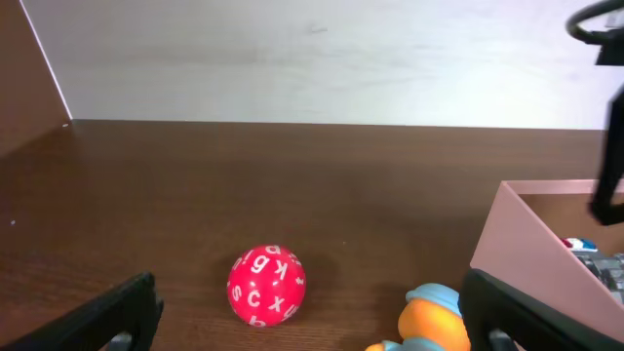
> What is the vector from the point where the gripper's fingertips close together to the ball? Camera axes: x right, y down, z forward. Unit: m.
-0.034, 0.042, 0.144
